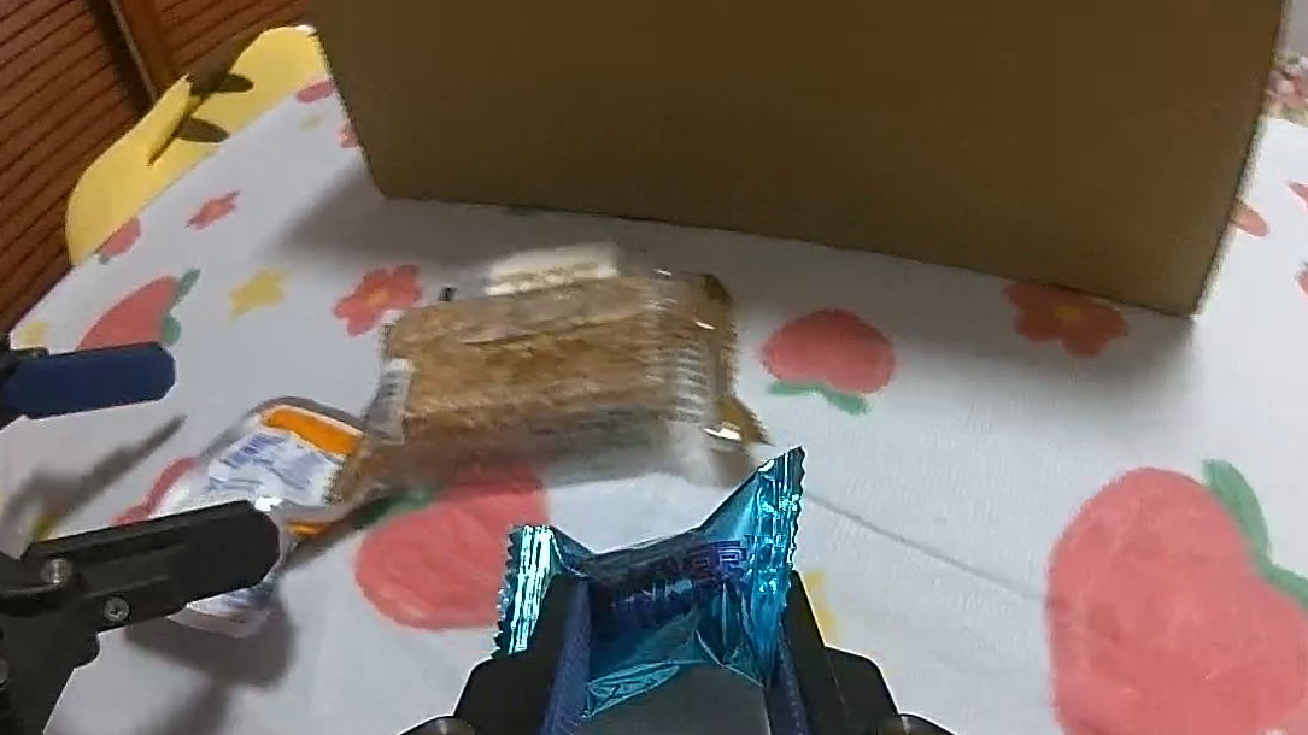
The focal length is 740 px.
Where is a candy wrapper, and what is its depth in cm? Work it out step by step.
Location: (567, 356)
Edge pixels: (376, 388), (735, 337)
Span in the image = √((735 - 376)² + (388 - 337)²) = 363 px
Actual span ≈ 8.9 cm
Distance = focal length × actual span / span in the image = 740 × 8.9 / 363 = 18.1 cm
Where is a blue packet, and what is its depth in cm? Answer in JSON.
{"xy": [687, 600], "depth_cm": 10.8}
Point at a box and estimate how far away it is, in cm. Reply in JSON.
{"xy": [928, 35], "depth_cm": 15.4}
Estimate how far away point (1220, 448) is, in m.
0.15
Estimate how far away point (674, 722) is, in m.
0.13
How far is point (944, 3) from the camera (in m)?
0.15
